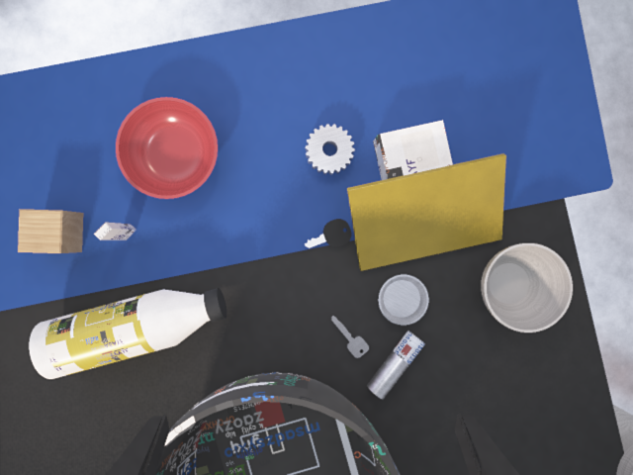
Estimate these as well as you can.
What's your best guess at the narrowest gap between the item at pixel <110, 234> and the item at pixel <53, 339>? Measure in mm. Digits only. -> 58
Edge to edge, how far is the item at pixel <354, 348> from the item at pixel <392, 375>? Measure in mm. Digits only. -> 20
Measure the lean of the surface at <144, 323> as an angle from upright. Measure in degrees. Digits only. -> 83
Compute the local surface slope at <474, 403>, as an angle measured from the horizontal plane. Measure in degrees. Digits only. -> 0
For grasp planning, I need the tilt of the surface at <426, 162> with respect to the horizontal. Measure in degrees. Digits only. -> 0
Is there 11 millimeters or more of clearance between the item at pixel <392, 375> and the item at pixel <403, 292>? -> No.
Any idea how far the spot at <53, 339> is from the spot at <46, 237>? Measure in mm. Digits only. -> 93
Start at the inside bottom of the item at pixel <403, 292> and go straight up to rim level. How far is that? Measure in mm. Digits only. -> 8
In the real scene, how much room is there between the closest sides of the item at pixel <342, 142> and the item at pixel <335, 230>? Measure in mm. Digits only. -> 45
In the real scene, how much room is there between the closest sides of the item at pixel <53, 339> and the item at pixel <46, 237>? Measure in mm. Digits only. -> 57
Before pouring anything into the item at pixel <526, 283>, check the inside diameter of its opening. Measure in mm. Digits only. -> 80
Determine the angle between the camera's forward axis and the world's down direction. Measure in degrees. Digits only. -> 1
